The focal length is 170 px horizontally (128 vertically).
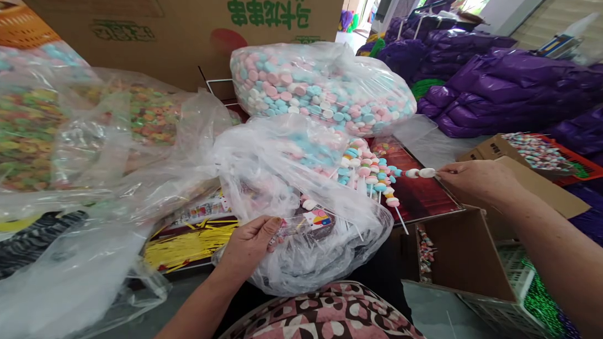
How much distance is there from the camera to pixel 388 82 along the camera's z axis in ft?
1.537

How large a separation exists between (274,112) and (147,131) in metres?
0.312

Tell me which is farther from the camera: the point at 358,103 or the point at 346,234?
the point at 358,103

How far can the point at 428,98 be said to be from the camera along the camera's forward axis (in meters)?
1.670

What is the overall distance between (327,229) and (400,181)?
0.249 metres

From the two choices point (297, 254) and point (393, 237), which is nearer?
point (297, 254)

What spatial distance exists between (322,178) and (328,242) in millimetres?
151

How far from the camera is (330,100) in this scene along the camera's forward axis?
392 mm

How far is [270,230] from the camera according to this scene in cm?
24.7

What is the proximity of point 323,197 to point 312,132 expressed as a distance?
160 millimetres

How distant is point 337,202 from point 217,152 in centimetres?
26.1

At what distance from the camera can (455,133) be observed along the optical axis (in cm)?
150.9

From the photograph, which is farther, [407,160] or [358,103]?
[407,160]

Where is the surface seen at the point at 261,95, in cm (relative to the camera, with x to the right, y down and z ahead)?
(-9.0, -22.6, 41.9)

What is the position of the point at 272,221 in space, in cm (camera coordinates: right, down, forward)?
(-4.2, 10.1, 25.2)

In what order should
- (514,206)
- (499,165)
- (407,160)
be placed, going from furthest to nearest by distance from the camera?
(407,160), (499,165), (514,206)

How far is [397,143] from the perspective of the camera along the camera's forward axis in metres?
0.518

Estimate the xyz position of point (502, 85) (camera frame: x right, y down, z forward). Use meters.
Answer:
(1.453, -0.801, 1.168)

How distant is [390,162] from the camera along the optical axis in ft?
1.565

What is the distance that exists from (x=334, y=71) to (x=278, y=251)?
0.547 metres

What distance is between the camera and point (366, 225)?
32.2cm

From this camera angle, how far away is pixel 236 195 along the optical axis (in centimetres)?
33.2

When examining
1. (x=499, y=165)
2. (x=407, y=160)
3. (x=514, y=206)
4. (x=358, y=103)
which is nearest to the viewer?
(x=514, y=206)
